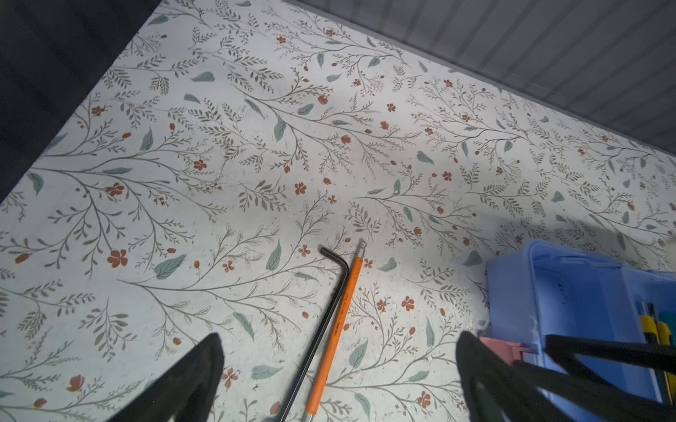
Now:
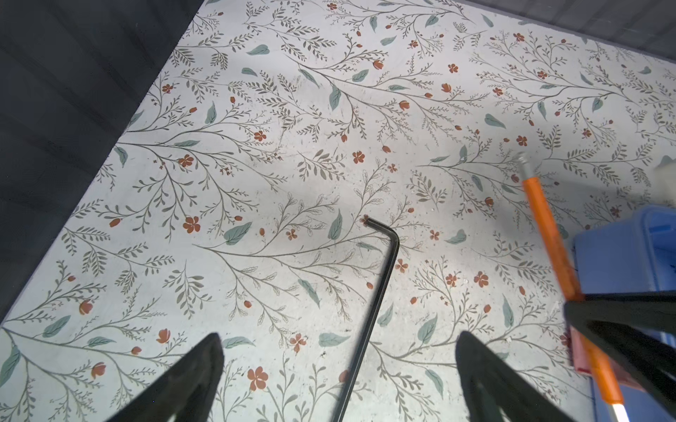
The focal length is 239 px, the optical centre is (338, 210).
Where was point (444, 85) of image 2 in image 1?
[382, 123]
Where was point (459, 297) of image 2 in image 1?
[388, 321]
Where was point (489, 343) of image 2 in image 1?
[413, 363]
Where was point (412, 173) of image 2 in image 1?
[350, 204]
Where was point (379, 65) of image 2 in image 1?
[324, 101]
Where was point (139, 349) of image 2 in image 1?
[44, 401]
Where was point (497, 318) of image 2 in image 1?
[420, 339]
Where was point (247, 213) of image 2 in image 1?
[182, 245]
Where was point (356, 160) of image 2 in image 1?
[298, 192]
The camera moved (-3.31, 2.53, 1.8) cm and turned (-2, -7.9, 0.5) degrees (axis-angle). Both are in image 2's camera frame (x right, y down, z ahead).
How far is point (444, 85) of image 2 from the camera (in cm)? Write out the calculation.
In image 1: (382, 123)
Lens distortion: small, but non-square pixels can throw off triangulation
Estimated depth ~ 35.4 cm
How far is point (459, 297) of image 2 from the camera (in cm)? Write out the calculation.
In image 1: (388, 321)
Lens distortion: small, but non-square pixels can throw off triangulation
Estimated depth ~ 26.5 cm
